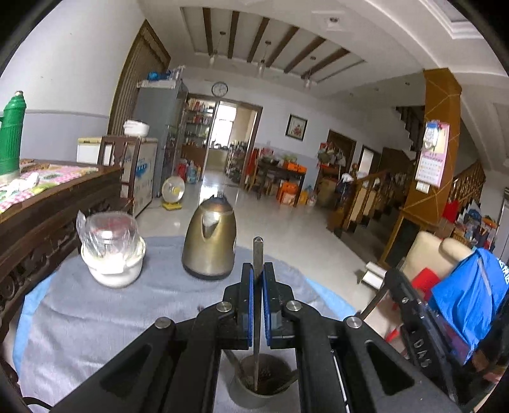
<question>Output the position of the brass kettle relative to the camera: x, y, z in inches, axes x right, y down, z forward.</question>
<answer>(-4.2, 1.9, 18.9)</answer>
